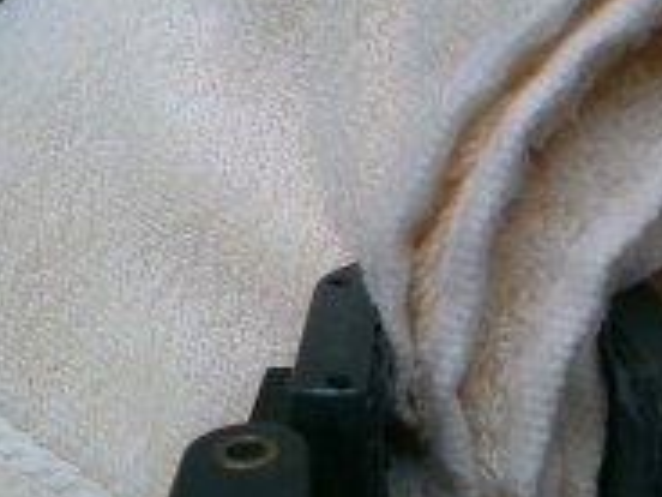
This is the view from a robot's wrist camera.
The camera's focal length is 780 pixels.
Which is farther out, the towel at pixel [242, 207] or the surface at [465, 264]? The towel at pixel [242, 207].
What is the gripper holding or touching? A folded towel
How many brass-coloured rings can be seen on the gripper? There is one brass-coloured ring visible.
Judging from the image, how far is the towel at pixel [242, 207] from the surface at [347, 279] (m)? 0.018 m.
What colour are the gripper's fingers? The gripper's fingers are black.
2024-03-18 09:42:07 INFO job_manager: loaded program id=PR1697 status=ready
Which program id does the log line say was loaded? PR1697
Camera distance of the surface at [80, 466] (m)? 0.093 m.
